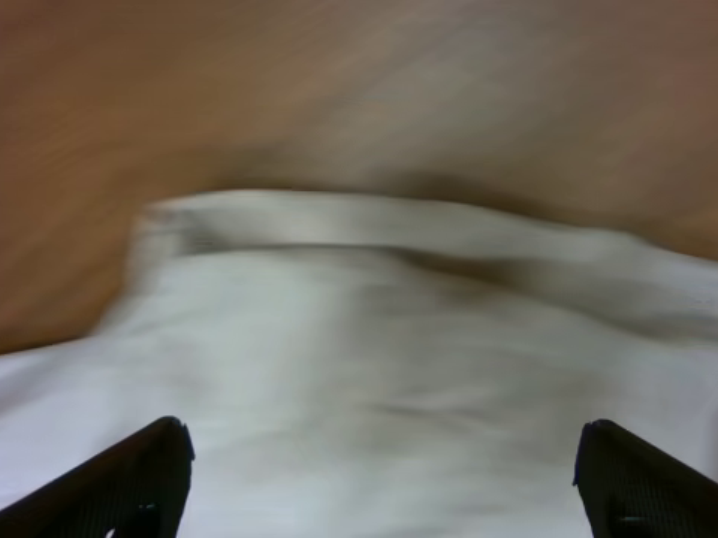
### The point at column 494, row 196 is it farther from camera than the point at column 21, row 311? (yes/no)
no

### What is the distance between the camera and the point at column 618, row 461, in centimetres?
It's about 7.8 cm away.

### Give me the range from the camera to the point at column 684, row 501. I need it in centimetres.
The point at column 684, row 501 sits about 6.1 cm away.

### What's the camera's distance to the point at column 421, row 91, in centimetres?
Somewhere near 22.2 cm.

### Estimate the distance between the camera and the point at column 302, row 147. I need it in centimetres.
23.9 cm, roughly.

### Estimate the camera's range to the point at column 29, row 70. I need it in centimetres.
Roughly 26.4 cm from the viewpoint.

